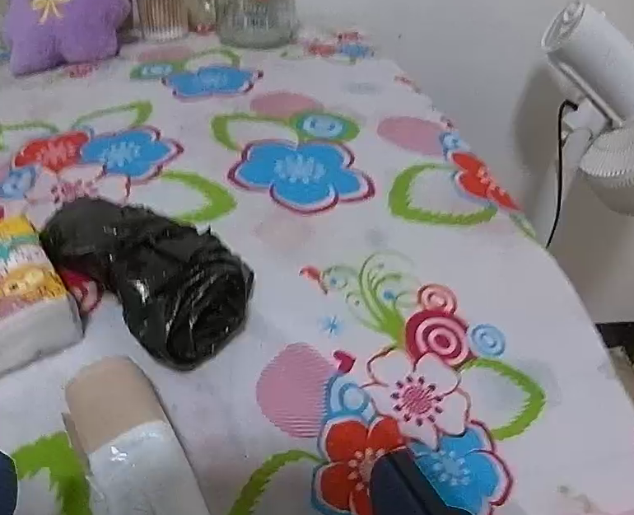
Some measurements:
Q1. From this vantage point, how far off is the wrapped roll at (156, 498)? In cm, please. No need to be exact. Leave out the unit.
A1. 12

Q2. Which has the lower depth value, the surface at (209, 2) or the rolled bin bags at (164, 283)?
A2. rolled bin bags at (164, 283)

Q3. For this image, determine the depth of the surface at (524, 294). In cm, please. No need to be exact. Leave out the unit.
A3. 22

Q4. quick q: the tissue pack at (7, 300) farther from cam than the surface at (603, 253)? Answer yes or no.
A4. No

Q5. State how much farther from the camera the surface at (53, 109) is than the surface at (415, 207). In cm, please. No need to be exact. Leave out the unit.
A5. 10

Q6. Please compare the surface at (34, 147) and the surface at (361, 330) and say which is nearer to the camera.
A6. surface at (361, 330)

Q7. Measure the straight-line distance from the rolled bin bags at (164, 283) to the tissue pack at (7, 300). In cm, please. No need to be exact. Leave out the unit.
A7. 6

